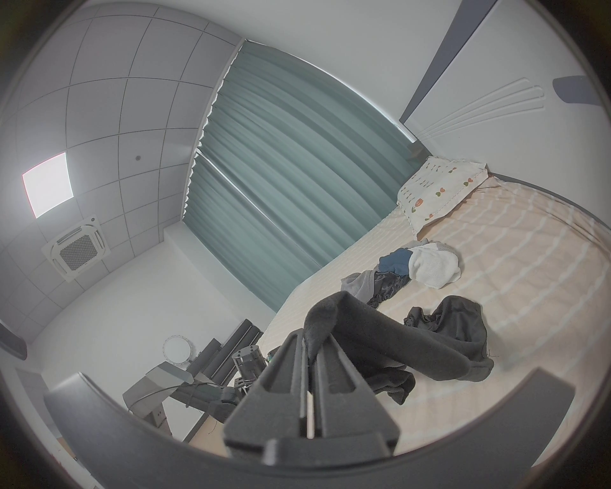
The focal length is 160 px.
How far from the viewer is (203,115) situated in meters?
1.67

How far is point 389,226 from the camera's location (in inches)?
41.93

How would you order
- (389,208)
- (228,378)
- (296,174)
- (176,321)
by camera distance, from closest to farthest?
(389,208), (296,174), (228,378), (176,321)

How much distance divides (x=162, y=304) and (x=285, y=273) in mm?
2320

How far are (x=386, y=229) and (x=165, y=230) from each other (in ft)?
12.22

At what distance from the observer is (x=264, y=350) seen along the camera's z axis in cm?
110.0

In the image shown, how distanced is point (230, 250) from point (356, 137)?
2.54m

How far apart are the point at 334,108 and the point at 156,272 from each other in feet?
12.42

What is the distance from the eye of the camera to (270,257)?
8.015ft

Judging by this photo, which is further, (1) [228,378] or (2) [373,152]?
(1) [228,378]

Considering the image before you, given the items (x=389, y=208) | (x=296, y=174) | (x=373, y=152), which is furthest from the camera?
(x=296, y=174)

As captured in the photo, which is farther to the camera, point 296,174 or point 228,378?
point 228,378

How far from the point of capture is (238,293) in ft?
9.65

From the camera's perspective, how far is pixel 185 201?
8.818 ft

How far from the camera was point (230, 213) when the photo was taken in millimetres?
2356

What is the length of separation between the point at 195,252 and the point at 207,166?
1653 mm

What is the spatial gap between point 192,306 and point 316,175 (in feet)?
9.84

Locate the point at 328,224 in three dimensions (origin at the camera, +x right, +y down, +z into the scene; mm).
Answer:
(274, -233, 1852)

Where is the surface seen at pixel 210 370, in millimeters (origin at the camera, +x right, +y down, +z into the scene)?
(-1423, 1893, 1914)

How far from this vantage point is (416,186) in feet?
2.76

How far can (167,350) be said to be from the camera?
1904mm

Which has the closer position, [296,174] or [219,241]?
[296,174]

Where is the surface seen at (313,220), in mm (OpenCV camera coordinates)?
(106, -285, 1895)
